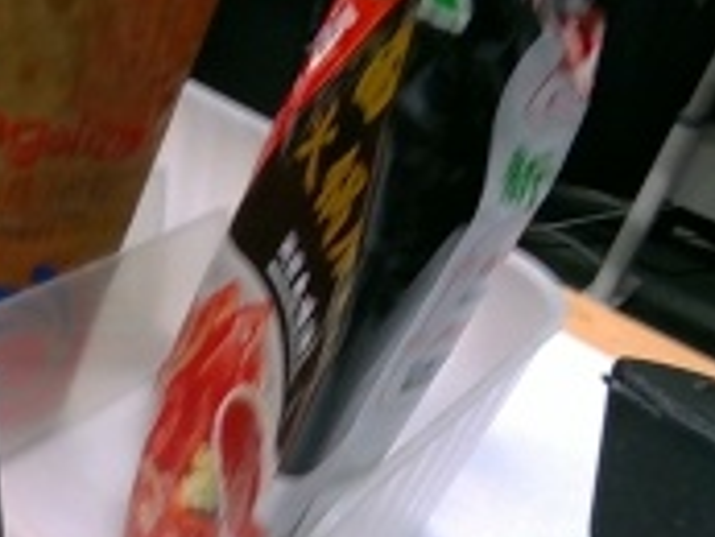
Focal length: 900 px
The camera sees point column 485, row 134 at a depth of 12.5 cm.
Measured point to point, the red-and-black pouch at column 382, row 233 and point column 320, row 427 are 3.7 cm apart.
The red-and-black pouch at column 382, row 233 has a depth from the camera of 13.0 cm.
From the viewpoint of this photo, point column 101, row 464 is 27.1 cm away.
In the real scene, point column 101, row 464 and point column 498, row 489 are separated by 13.6 cm, point to point.
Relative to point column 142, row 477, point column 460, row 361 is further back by 4.7 cm.
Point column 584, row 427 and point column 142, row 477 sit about 19.1 cm from each other.
